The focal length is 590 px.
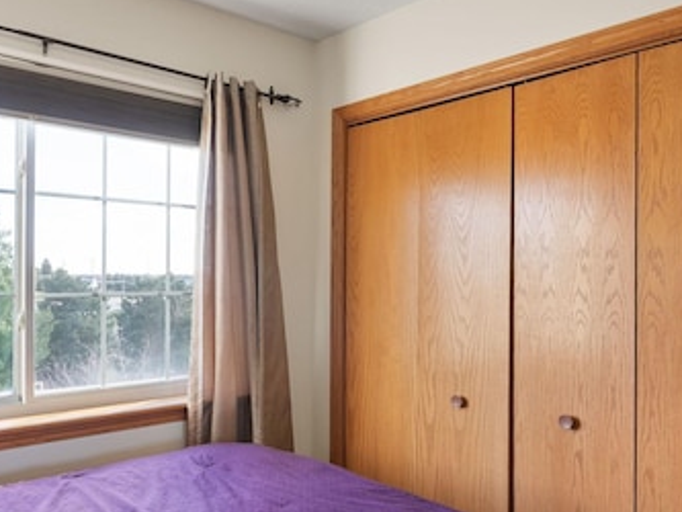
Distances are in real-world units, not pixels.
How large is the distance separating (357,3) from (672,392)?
6.16 ft

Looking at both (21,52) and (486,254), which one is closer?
(21,52)

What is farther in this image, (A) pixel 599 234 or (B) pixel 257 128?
(B) pixel 257 128

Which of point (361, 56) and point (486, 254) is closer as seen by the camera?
point (486, 254)

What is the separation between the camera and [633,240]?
6.67ft

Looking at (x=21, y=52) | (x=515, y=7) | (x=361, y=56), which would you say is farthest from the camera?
(x=361, y=56)

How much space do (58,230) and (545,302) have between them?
1.83m

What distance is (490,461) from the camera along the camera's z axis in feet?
7.52

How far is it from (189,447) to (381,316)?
1022mm

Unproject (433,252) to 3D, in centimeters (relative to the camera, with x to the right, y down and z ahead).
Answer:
(36, 0, 251)

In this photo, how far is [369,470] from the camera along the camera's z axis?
2.67m

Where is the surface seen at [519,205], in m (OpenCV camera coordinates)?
(0.63, -0.17, 2.29)

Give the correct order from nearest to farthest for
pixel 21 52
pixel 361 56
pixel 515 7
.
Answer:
pixel 21 52 < pixel 515 7 < pixel 361 56

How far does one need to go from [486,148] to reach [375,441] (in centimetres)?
133

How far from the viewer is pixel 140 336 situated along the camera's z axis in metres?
2.41

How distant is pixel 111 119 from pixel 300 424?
1.67 meters

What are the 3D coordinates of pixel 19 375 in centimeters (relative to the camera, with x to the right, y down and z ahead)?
(-120, 45, 199)

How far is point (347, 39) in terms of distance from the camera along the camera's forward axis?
2.88 meters

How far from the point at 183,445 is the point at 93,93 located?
4.86 ft

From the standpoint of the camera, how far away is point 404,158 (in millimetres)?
2638

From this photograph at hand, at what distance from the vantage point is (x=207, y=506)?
1.53m

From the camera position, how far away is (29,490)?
155cm

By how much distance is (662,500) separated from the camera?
1.93 metres
